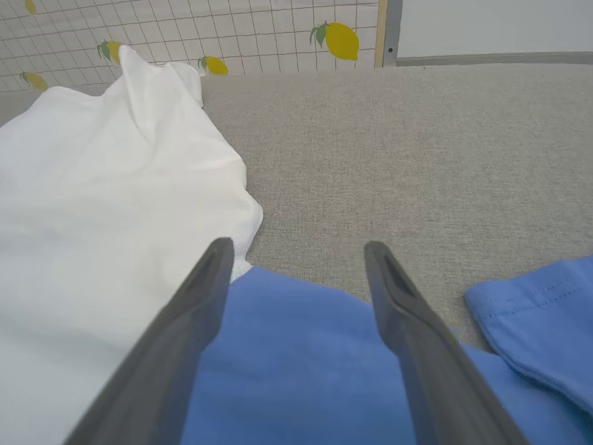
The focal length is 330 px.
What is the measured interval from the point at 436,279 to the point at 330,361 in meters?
0.076

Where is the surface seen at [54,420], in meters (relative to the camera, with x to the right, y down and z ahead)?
(-0.121, 0.099, 0.160)

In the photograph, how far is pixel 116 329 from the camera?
0.187m

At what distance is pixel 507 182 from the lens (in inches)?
8.93

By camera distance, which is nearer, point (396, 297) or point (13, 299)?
point (396, 297)

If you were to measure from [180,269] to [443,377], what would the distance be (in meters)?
0.173

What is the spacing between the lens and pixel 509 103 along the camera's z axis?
0.294 m

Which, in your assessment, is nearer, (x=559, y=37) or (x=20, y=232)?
(x=20, y=232)

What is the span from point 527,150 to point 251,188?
206 millimetres

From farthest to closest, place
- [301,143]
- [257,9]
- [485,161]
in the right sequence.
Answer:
[257,9], [301,143], [485,161]

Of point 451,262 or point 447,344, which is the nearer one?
point 447,344

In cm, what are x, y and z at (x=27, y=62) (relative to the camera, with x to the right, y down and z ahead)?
(-79.5, -47.4, 92.9)

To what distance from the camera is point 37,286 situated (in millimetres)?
202

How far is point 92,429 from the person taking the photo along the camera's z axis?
54mm

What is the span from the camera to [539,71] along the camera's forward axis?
0.332 m

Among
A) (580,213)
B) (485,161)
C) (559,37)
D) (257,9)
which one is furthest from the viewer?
(559,37)

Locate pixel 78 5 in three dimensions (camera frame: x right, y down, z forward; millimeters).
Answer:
(-548, -548, 794)

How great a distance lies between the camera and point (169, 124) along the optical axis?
0.275m

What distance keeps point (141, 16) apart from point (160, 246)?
84.5cm

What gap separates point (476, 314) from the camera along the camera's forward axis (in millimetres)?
167

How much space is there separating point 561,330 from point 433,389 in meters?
0.131

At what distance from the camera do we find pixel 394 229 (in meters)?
0.209

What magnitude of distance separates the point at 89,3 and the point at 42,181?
796mm
